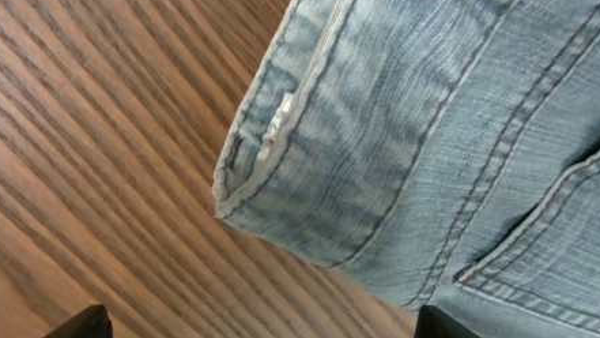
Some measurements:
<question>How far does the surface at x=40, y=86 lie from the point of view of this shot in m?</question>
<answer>0.134 m</answer>
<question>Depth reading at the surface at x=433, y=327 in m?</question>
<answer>0.088 m</answer>
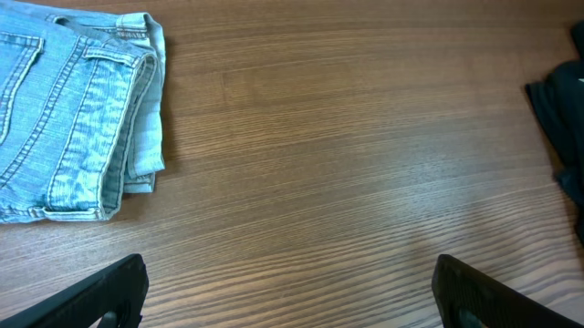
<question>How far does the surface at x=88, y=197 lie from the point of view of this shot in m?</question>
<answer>0.240 m</answer>
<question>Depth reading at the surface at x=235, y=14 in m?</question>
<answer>0.383 m</answer>
